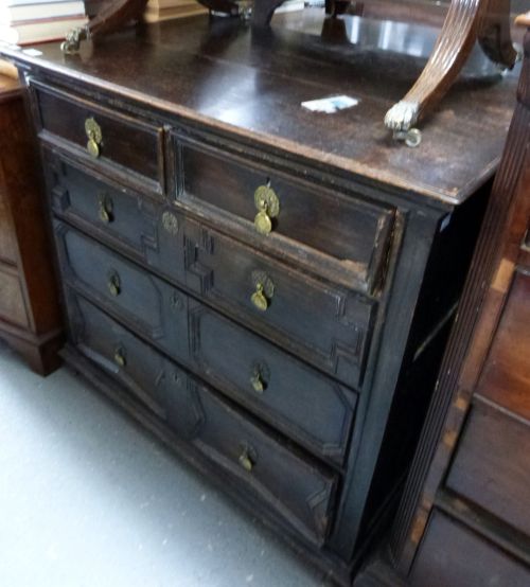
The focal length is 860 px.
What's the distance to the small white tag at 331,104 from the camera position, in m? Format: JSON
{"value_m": 1.53}
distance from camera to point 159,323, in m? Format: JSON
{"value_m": 1.87}
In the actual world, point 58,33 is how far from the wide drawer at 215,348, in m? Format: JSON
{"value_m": 0.78}
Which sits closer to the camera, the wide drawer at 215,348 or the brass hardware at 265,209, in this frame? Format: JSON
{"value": "brass hardware"}
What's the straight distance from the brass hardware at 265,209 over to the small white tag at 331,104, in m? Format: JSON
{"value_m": 0.23}
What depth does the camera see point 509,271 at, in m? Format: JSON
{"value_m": 1.30}
